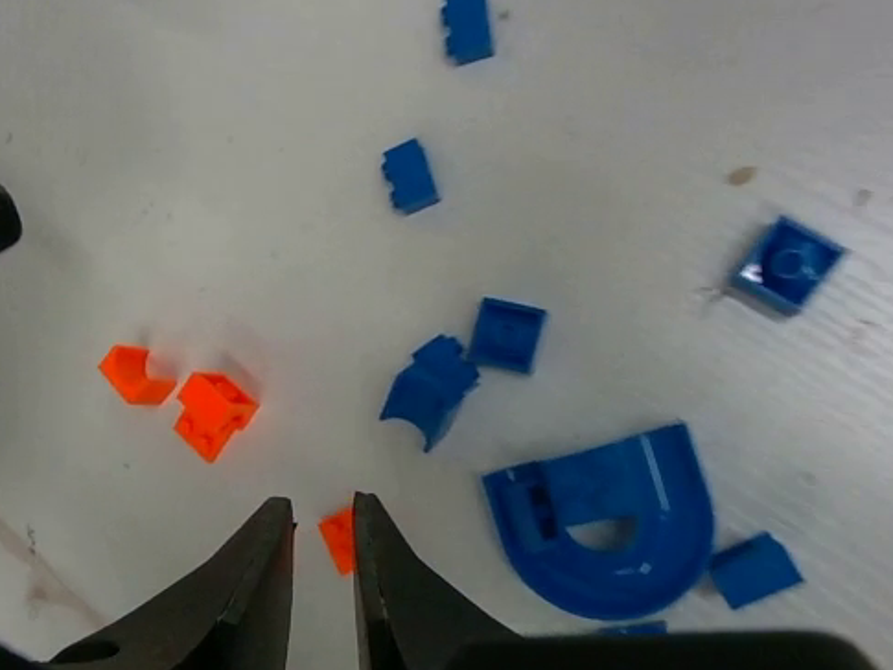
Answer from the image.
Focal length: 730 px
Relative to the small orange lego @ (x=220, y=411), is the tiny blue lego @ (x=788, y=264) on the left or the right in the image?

Right.

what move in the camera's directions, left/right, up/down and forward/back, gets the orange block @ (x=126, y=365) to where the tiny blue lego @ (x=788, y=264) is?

Right: 0.159m, up: 0.017m and back: 0.060m.

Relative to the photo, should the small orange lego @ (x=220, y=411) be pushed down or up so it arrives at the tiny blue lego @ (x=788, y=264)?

Up.

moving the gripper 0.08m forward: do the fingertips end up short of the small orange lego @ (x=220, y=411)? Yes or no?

No.

